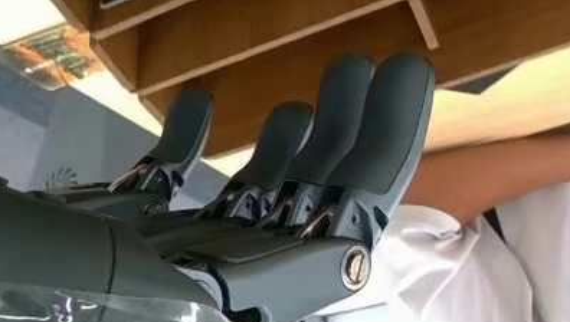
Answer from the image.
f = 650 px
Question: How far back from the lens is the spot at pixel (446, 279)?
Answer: I'd say 68.5 centimeters.

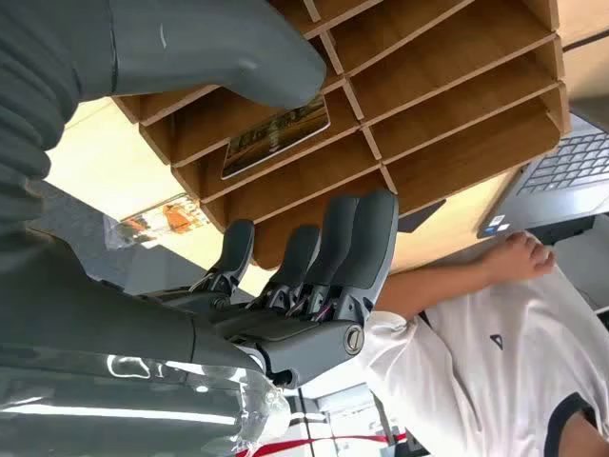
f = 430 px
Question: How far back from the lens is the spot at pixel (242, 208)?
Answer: I'd say 27.7 centimeters.

